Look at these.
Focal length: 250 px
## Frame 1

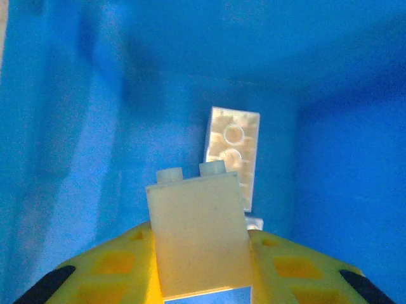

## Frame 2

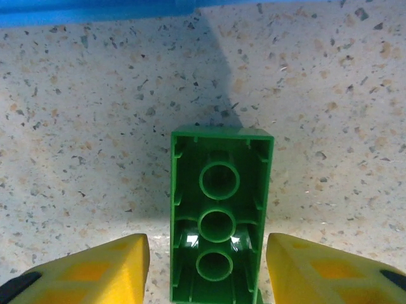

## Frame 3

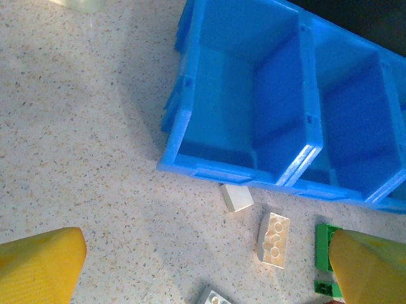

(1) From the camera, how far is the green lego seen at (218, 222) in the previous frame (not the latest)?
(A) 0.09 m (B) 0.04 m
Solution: (A)
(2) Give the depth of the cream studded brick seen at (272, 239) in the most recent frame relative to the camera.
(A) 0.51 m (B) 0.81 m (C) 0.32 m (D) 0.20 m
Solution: (C)
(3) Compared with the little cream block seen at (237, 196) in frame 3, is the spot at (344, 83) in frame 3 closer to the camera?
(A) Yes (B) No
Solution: (B)
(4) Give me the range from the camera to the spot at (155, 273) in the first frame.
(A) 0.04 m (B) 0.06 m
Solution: (B)
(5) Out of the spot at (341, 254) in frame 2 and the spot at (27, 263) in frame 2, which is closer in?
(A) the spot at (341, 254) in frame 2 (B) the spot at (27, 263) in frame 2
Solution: (A)
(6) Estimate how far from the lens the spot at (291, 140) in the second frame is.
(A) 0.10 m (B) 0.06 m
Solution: (A)
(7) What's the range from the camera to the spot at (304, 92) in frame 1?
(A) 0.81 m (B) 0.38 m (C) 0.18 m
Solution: (C)
